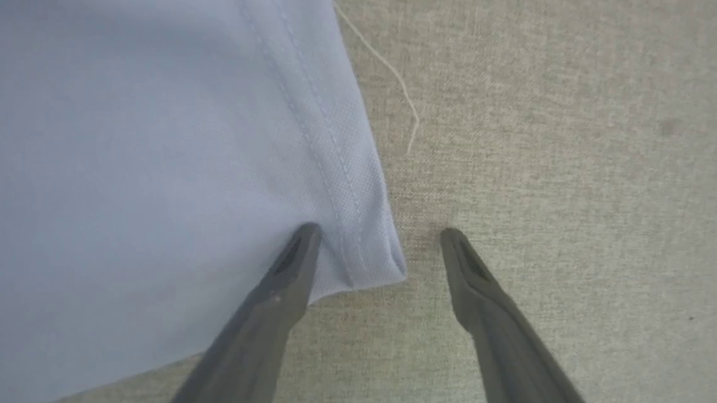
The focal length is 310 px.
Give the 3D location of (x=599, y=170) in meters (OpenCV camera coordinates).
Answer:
(0.091, -0.012, 0.113)

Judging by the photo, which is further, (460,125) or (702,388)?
(702,388)

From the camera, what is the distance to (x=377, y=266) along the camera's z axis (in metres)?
0.100

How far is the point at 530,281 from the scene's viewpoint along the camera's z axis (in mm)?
114

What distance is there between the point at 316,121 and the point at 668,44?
0.462 feet

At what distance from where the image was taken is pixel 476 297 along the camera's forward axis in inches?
3.00

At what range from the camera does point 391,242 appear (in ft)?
0.327

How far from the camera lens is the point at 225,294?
94 millimetres

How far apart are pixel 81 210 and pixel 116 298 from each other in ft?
0.084

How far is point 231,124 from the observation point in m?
0.086

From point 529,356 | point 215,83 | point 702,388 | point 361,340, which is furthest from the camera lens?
point 702,388

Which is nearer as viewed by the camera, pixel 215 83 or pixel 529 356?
pixel 529 356

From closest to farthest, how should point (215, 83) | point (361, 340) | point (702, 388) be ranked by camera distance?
point (215, 83) → point (361, 340) → point (702, 388)

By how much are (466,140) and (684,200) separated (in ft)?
0.366

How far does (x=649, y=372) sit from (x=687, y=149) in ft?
0.351

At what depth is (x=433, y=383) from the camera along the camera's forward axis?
114 mm

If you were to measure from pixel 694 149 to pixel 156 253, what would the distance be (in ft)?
0.676

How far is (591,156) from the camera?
111 mm

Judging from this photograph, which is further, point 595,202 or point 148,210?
point 595,202

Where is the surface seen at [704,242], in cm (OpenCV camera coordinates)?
(16.2, 1.9, 13.3)

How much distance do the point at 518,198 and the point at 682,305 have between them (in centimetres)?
11.5

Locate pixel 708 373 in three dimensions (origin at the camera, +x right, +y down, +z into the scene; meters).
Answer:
(0.187, 0.092, 0.148)

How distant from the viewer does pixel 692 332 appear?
0.465ft
